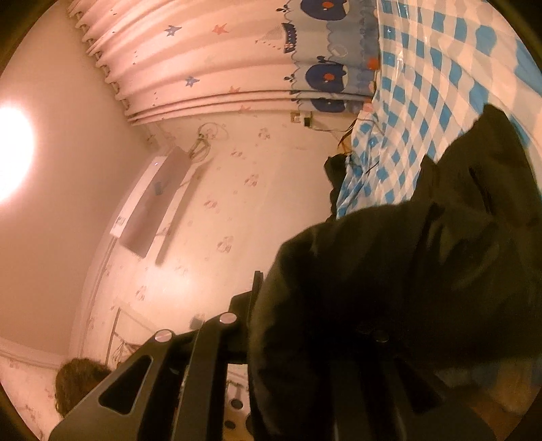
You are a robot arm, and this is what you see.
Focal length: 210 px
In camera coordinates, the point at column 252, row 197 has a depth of 145.0 cm.
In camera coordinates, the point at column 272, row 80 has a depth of 100.8 cm.
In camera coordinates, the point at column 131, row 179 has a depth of 164.8 cm.
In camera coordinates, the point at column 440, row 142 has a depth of 29.8 cm.
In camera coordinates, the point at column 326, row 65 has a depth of 85.6 cm.
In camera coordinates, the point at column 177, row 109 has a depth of 133.0 cm.
